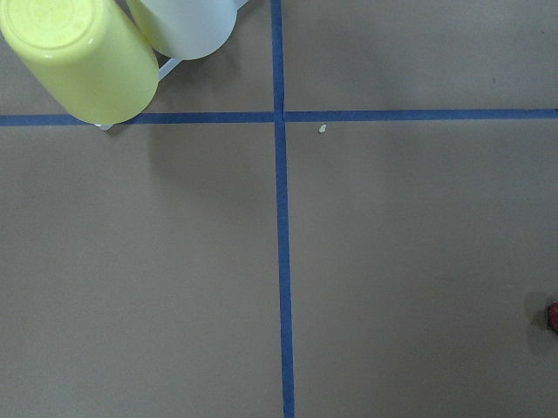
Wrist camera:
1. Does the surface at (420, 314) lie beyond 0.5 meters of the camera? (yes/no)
no
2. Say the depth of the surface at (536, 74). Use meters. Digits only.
0.383
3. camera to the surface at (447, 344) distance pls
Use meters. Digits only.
0.359
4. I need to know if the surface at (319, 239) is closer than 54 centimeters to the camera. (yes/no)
yes
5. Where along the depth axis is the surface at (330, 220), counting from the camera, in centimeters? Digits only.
36.2
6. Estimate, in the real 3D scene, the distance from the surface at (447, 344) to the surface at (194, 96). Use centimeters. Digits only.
31.6
